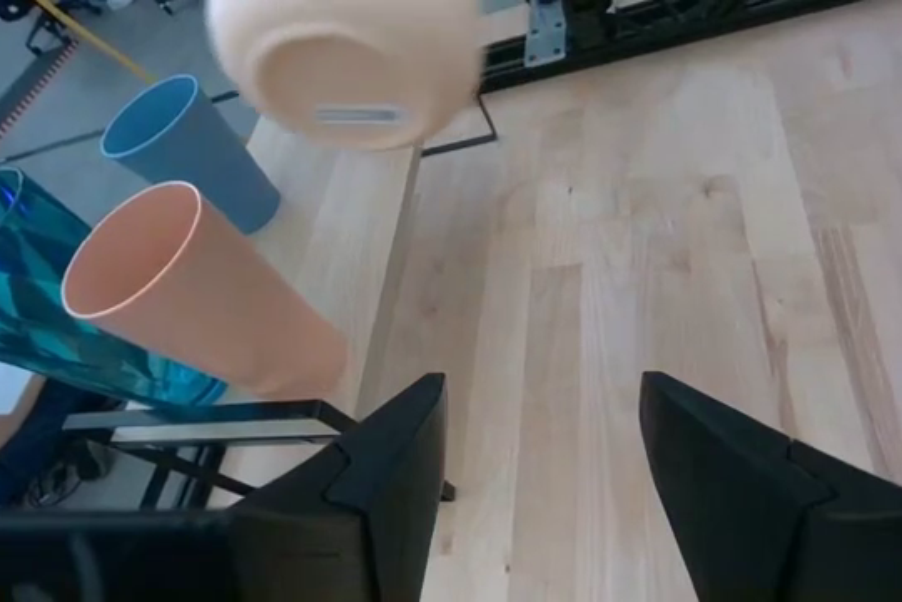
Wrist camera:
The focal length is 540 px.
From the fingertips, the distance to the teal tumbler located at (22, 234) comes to 27.8 cm.
